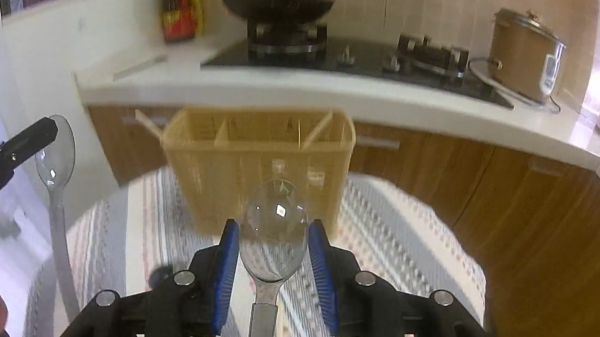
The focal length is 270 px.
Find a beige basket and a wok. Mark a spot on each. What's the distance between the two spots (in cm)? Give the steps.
Beige basket: at (220, 152), depth ~ 23.6 cm
Wok: at (273, 4), depth ~ 51.5 cm
Difference across the image ~ 35.0 cm
Depth difference = 51.5 - 23.6 = 27.9 cm
Straight-line distance = sqrt(difference across the image**2 + depth difference**2) = sqrt(35.0**2 + 27.9**2) = 44.8 cm
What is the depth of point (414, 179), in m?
0.499
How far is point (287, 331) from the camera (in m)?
0.230
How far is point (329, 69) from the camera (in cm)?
50.0
